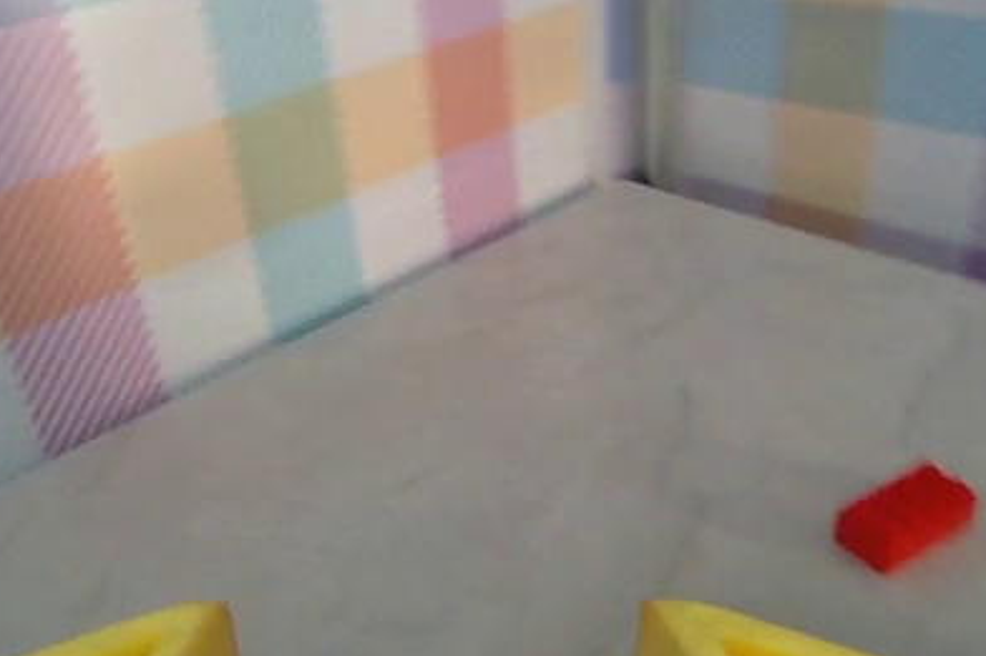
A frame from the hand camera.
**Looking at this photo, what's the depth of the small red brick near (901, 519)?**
about 18.4 in

